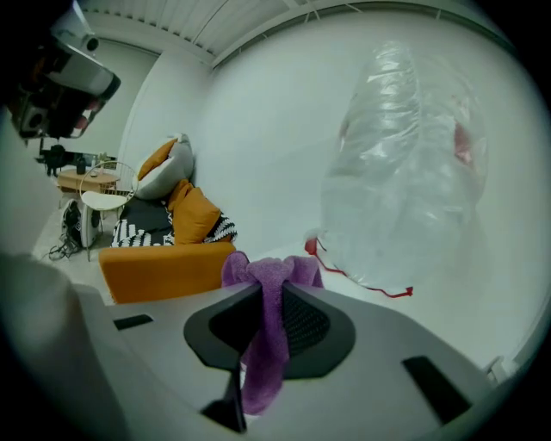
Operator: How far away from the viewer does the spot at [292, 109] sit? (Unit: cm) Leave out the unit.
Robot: 58.7
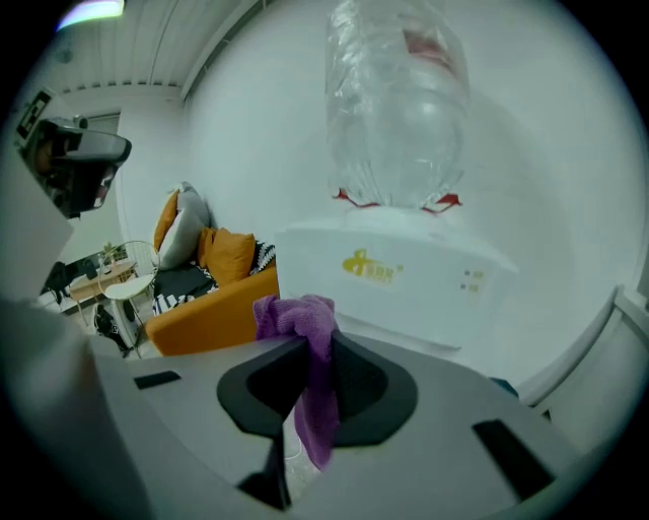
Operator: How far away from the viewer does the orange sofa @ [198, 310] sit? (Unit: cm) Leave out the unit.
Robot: 45.7
